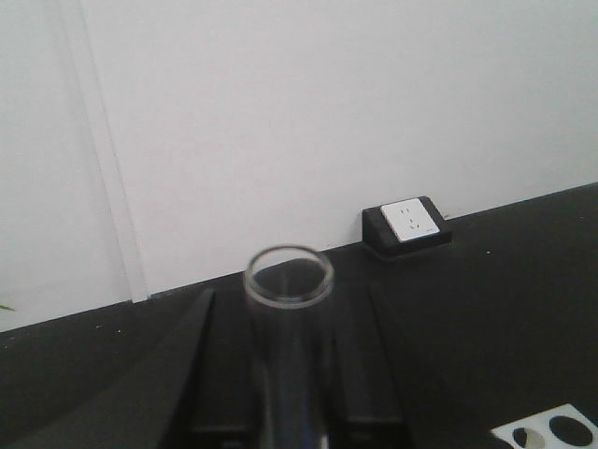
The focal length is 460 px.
The depth of the wedge-shaped black socket box at (410,221) is 35.1 in.
Behind point (256,192), at a greater camera distance, sits point (496,191), by 8.4 in.
Point (225,422) has a depth from the camera of 3.0 in.
In the real scene, point (256,192) and the wedge-shaped black socket box at (410,221) are separated by 12.1 in, point to point.
Of point (508,121) and point (163,343), the lower depth value goes to point (163,343).
